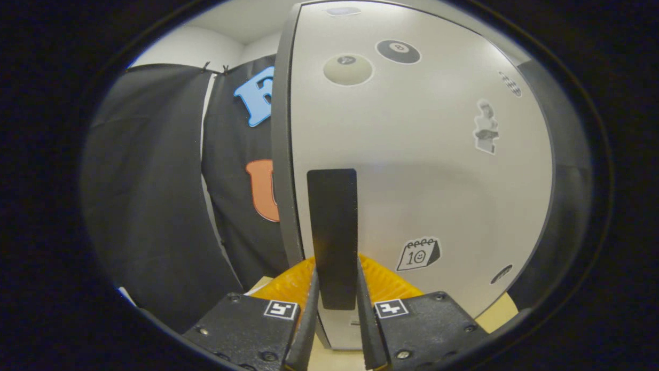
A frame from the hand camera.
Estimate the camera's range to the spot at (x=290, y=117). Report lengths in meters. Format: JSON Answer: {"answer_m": 0.144}
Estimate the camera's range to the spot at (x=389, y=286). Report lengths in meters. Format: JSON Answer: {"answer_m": 0.079}
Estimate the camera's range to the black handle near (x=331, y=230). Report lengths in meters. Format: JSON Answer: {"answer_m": 0.112}
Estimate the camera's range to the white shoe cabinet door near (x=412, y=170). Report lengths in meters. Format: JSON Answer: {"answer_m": 0.135}
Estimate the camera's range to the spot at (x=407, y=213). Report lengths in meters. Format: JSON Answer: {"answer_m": 0.140}
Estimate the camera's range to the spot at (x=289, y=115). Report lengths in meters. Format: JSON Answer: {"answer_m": 0.144}
